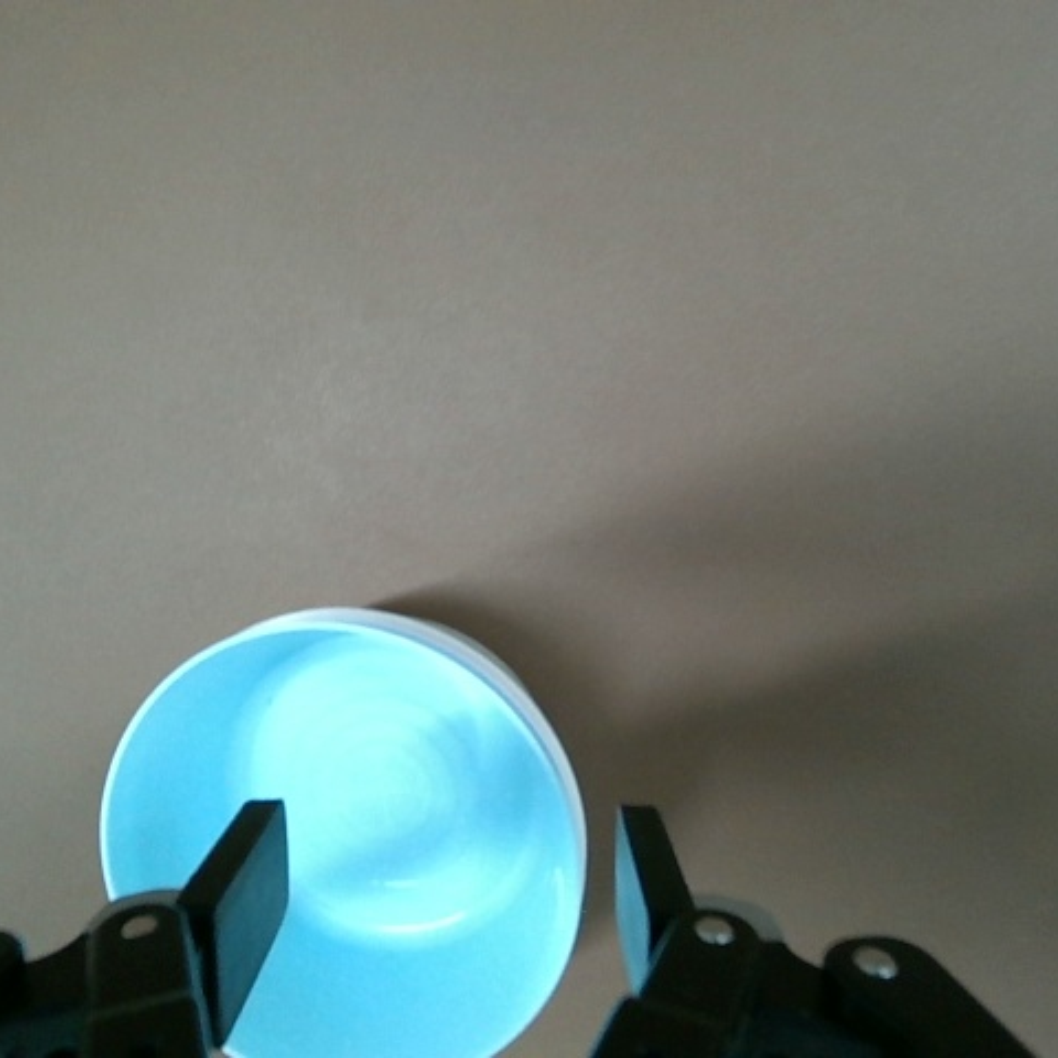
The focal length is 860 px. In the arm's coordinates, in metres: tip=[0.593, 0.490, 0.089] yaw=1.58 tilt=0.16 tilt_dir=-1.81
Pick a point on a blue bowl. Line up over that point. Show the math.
Blue bowl: at (415, 765)
Where the gripper would land: (506, 737)
Error right in the picture: about -0.025 m
Error up in the picture: about -0.010 m
Picture right, in the arm's axes = (cos(yaw), sin(yaw)) = (cos(1.58), sin(1.58)) = (-0.009, 1.000)
Picture up, in the arm's axes = (-sin(yaw), cos(yaw)) = (-1.000, -0.009)
Move = error right * picture right + error up * picture up = -0.025 * (-0.009, 1.000) + (-0.010) * (-1.000, -0.009) = (0.010, -0.025) m
Target = tip + move = (0.593, 0.490) + (0.010, -0.025) = (0.603, 0.465) m
Distance to move = sqrt(0.010^2 + (-0.025)^2) = 0.027 m
Lined up already (within 0.02 m)? 0.027 >= 0.02, so no
